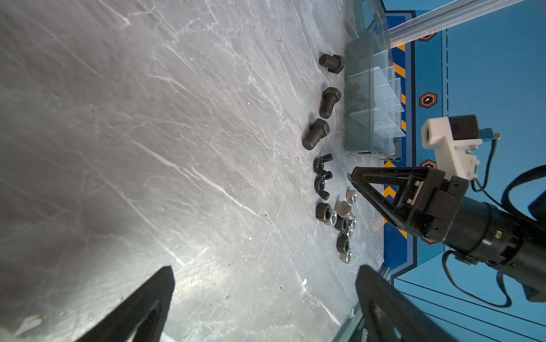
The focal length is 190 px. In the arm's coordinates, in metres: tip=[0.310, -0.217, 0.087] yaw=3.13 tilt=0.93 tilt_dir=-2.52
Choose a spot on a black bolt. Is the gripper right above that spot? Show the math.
Black bolt: pixel (319, 131)
Where the gripper would land: (191, 242)
Error right in the picture ~ 0.165 m
Error up in the picture ~ 0.102 m
Picture right, in the arm's axes = (cos(yaw), sin(yaw)) = (cos(3.13), sin(3.13)) = (-1.000, 0.012)
Picture up, in the arm's axes = (-sin(yaw), cos(yaw)) = (-0.012, -1.000)
Move = error right * picture right + error up * picture up = 0.165 * (-1.000, 0.012) + 0.102 * (-0.012, -1.000) = (-0.166, -0.100) m
Goal = tip + move = (0.310, -0.217) + (-0.166, -0.100) = (0.144, -0.317) m
Distance to move = sqrt((-0.166)**2 + (-0.100)**2) = 0.194 m
Lined up (within 0.02 m)? 0.194 >= 0.02, so no
